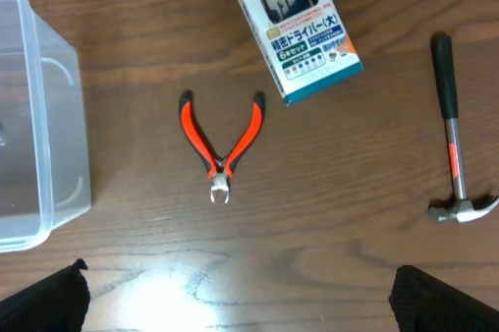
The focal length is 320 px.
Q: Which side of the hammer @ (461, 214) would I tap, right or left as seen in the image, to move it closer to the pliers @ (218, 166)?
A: Right
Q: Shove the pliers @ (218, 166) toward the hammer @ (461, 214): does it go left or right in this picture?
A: Right
